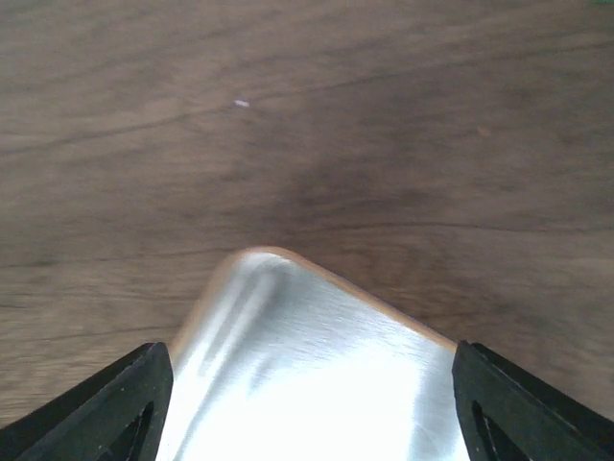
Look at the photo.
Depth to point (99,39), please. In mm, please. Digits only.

240

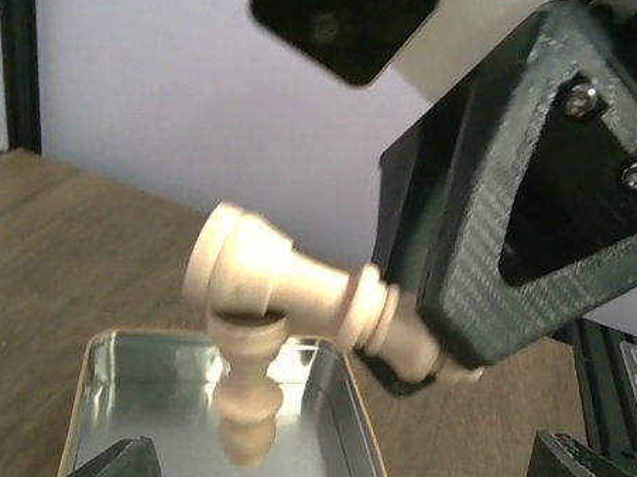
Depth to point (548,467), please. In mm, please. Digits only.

83

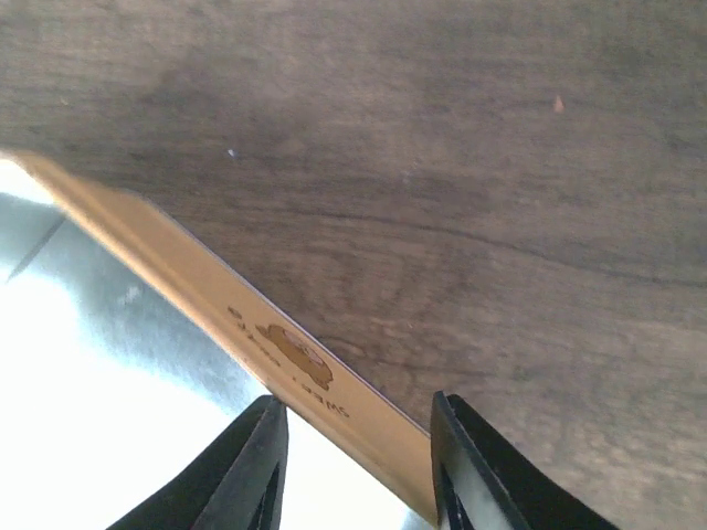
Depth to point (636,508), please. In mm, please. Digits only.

141

